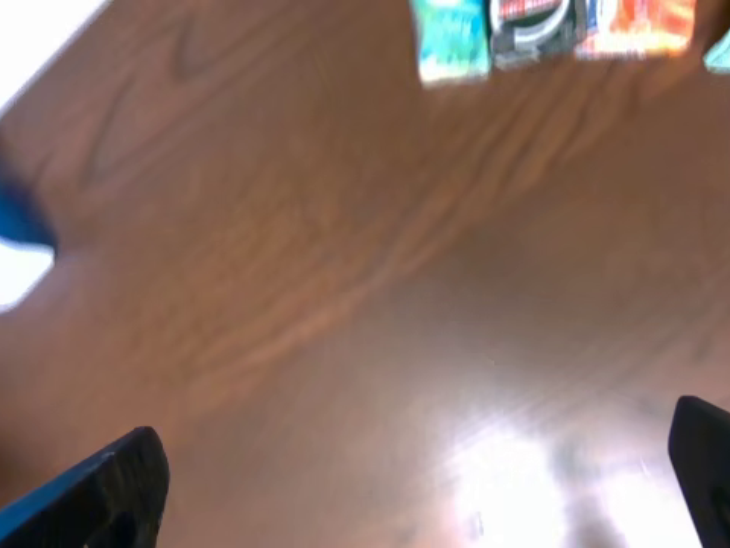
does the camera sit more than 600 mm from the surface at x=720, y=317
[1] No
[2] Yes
[1]
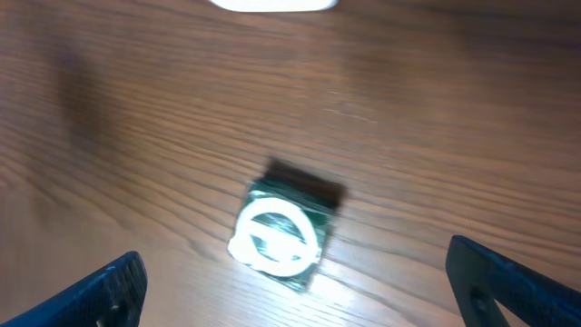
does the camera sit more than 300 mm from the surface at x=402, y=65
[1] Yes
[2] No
[2]
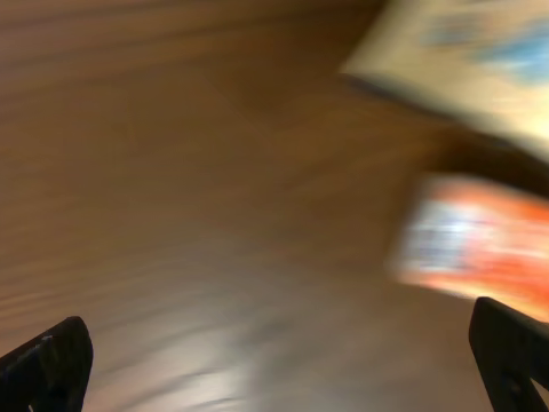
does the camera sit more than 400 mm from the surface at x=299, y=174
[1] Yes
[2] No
[2]
